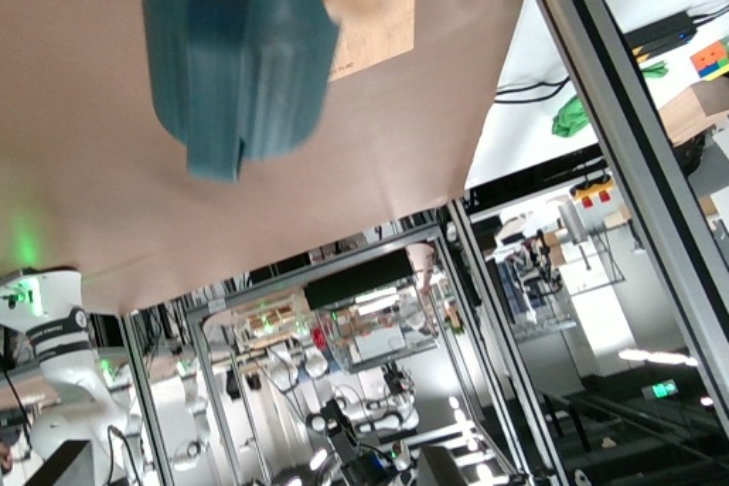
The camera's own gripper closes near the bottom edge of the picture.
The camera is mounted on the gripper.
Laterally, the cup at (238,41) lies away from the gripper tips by 0.3 in left.
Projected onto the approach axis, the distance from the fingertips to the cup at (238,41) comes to 0.9 in.
